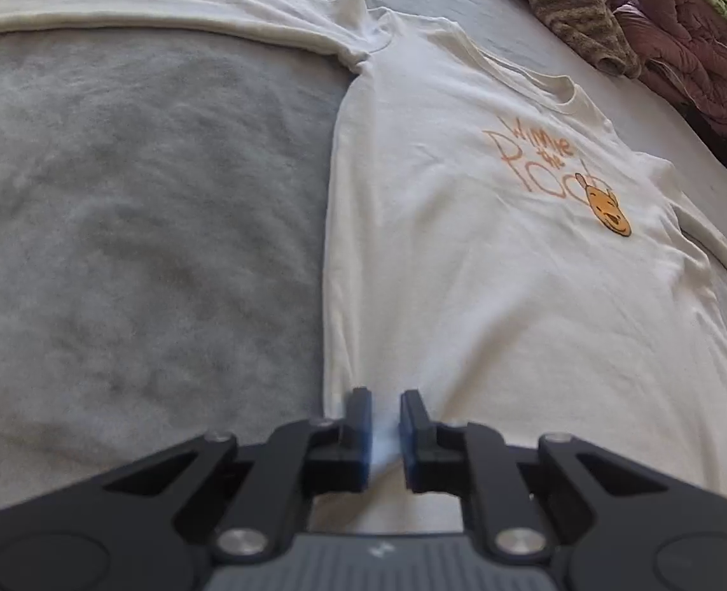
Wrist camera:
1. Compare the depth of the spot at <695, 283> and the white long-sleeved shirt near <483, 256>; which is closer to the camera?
Pretty sure it's the white long-sleeved shirt near <483, 256>.
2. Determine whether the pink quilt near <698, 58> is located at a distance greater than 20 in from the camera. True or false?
true
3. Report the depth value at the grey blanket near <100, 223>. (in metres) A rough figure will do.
I'd say 0.15 m.
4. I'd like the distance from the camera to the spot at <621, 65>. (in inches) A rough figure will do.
28 in, roughly.
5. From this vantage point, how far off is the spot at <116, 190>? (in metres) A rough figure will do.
Somewhere near 0.16 m.
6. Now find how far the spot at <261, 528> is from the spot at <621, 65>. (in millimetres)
Estimated: 936 mm.
